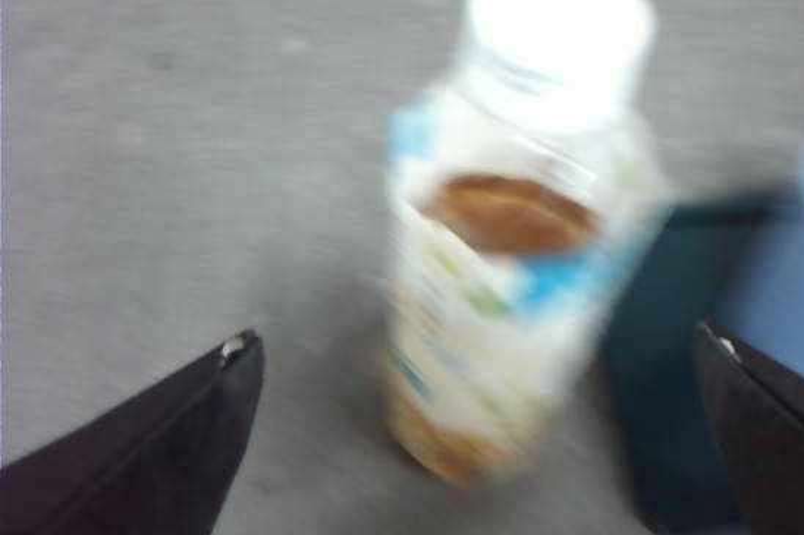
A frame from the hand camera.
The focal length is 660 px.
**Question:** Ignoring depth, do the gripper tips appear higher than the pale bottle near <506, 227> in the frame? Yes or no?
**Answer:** No

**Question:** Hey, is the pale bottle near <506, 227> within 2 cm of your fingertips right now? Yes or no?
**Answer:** No

